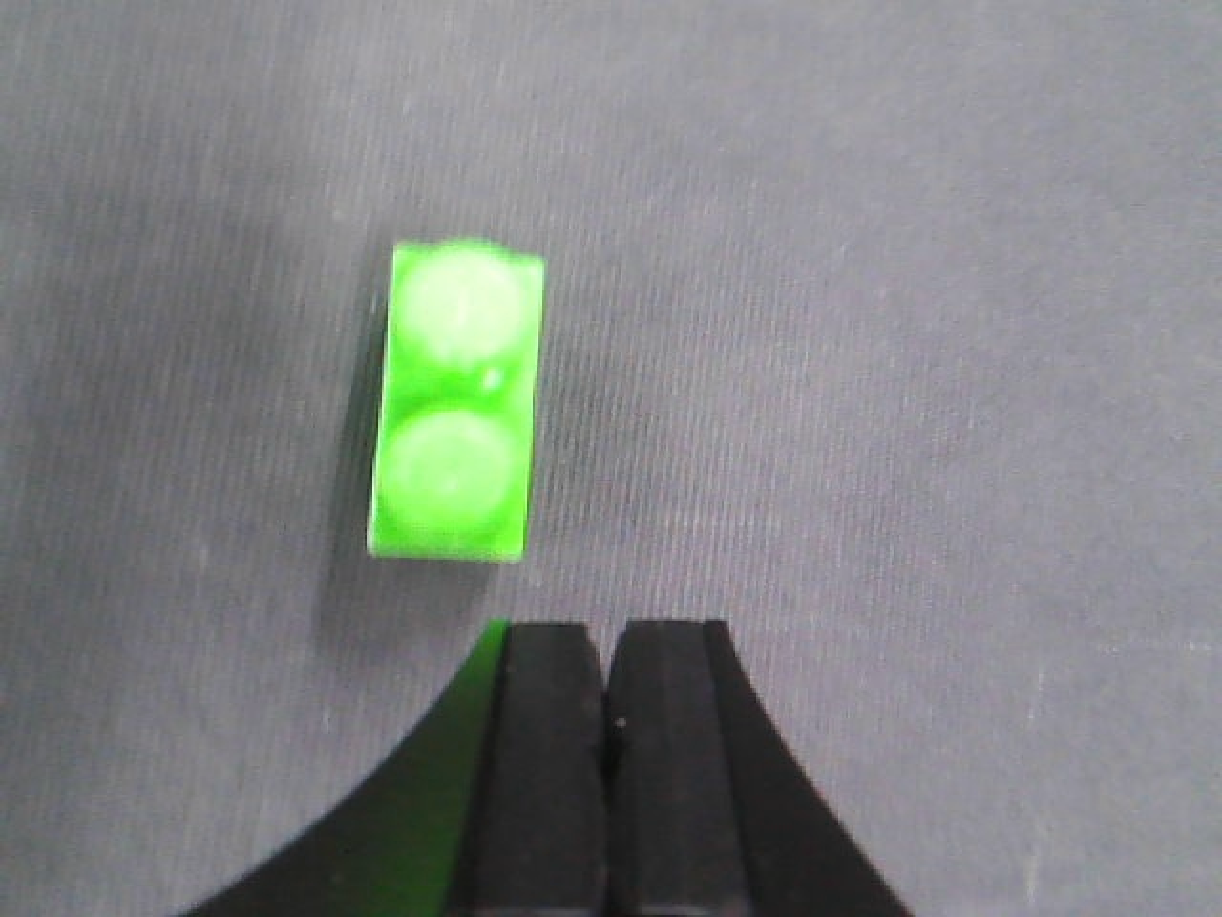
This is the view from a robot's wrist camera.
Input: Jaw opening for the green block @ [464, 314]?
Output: Approx. 0.031 metres.
